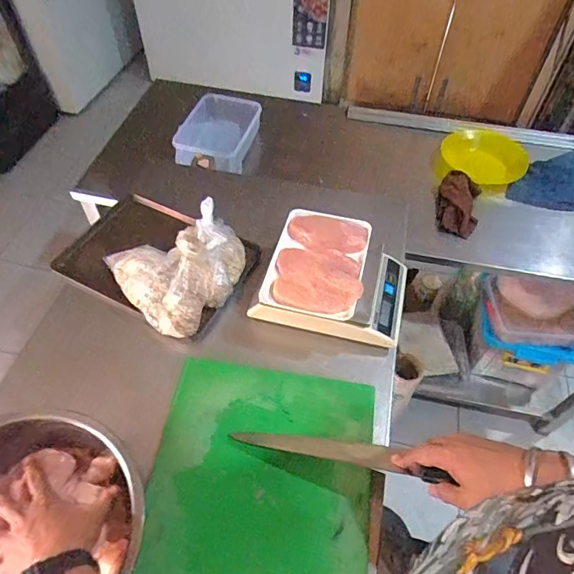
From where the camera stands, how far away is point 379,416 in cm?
73.6

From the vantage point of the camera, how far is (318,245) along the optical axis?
0.759m

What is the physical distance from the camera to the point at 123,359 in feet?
2.446

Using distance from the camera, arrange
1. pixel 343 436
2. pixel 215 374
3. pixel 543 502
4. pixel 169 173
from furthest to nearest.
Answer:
pixel 169 173
pixel 215 374
pixel 343 436
pixel 543 502

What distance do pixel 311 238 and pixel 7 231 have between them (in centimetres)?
184.8

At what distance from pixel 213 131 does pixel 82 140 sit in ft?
4.322

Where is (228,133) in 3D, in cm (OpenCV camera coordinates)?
(-15.9, -41.6, 122.7)

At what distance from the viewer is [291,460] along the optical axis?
1.999ft

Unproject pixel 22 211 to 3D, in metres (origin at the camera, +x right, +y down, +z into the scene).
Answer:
(-1.225, -0.350, 2.095)

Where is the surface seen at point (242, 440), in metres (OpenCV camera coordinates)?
(-0.063, 0.217, 0.633)

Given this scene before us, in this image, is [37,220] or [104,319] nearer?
[104,319]

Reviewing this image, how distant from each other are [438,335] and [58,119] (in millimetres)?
2078

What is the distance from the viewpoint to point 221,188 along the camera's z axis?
104.0 centimetres

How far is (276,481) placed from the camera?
23.62 inches

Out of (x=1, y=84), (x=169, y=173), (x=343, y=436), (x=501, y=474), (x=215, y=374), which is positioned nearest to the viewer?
(x=501, y=474)

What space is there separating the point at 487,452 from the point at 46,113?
2427 mm

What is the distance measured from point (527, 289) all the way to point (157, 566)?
3.635ft

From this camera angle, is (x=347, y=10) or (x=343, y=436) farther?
(x=347, y=10)

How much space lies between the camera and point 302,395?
0.680 m

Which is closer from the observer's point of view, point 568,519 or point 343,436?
point 568,519

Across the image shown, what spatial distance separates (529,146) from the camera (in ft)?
3.977

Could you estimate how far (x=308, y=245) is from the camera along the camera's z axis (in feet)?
2.506

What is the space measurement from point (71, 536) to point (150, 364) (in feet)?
1.024
